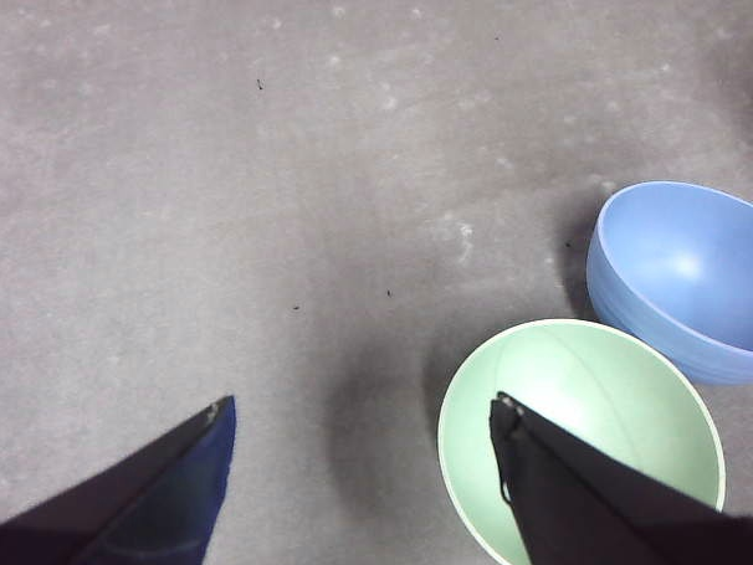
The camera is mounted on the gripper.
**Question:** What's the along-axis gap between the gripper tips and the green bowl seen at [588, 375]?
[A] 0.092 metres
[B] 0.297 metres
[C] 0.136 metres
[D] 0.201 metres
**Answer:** D

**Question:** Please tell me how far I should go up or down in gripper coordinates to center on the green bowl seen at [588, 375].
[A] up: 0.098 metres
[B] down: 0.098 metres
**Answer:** B

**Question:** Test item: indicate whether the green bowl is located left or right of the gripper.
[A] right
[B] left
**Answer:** A

